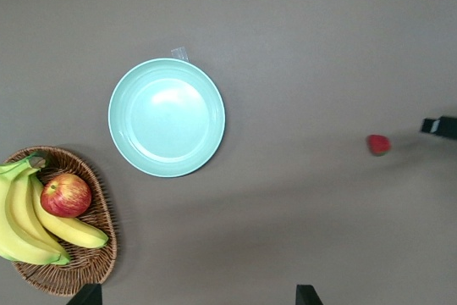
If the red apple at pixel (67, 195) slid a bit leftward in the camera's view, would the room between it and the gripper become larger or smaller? larger
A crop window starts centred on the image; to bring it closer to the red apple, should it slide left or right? left
